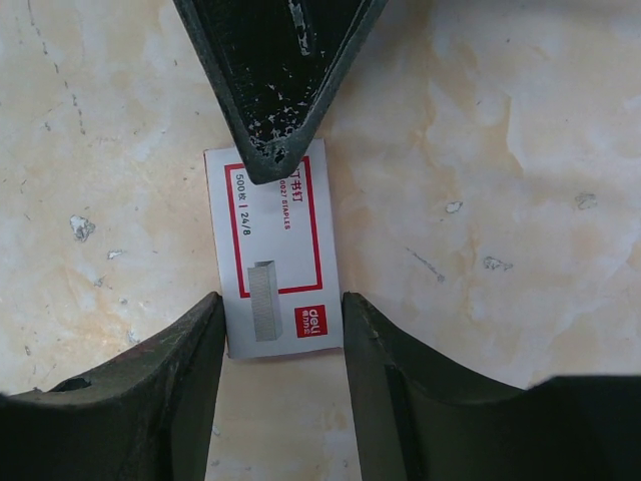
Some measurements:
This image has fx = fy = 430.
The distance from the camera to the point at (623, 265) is 0.159 m.
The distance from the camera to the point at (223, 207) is 0.141 m.
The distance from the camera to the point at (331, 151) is 0.149 m.
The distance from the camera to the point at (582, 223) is 0.157 m.
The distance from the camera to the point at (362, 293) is 0.153 m.
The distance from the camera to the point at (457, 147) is 0.152 m.
